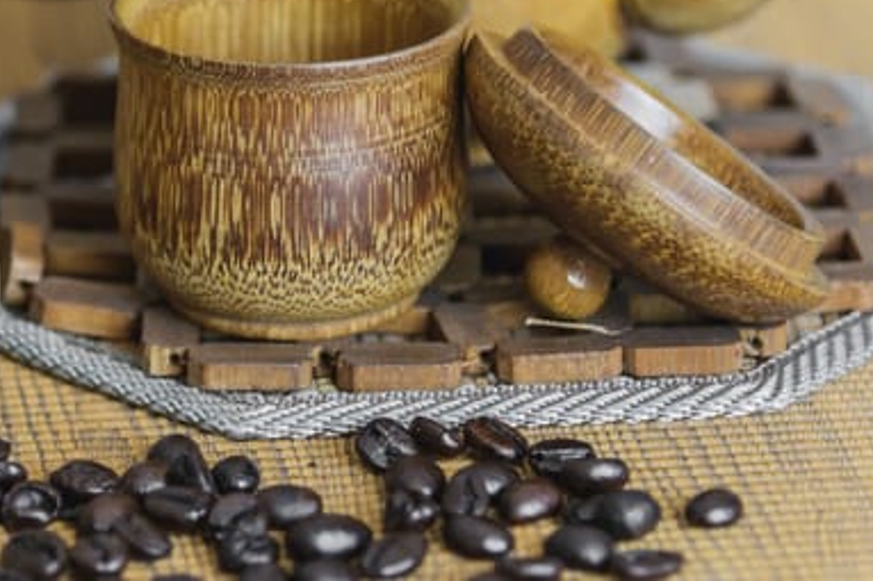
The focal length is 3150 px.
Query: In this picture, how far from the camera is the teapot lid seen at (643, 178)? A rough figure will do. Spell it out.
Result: four hundred sixty-nine millimetres
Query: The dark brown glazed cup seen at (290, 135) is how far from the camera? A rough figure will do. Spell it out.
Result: four hundred seventy-four millimetres
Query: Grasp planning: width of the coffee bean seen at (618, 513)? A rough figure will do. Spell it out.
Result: seven millimetres
